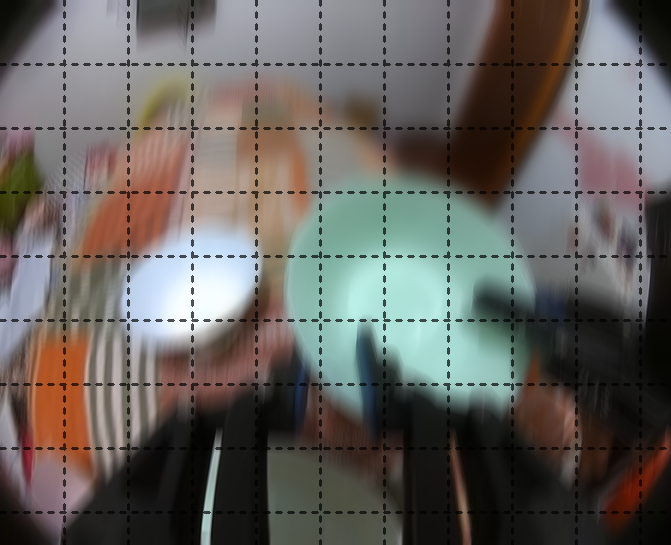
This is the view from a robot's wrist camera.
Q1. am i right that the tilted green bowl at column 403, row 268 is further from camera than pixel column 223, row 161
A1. No.

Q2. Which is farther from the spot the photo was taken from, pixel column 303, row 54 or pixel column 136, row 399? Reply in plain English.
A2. I'd go with pixel column 303, row 54.

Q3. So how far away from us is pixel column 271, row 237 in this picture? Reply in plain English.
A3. About 32.0 centimetres from the camera.

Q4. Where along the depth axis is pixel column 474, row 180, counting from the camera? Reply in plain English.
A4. It's about 172.3 centimetres away.

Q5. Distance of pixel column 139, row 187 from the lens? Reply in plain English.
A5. It's 31.5 centimetres away.

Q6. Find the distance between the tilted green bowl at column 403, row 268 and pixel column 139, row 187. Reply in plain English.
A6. I'd say 41.6 centimetres.

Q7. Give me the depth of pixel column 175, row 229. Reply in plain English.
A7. I'd say 29.7 centimetres.

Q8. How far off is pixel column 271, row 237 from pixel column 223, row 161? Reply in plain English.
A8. approx 19.3 centimetres

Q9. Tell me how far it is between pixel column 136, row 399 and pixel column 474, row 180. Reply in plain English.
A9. Estimated: 216.9 centimetres.

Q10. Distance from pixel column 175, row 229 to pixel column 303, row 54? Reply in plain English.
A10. About 139.1 centimetres.

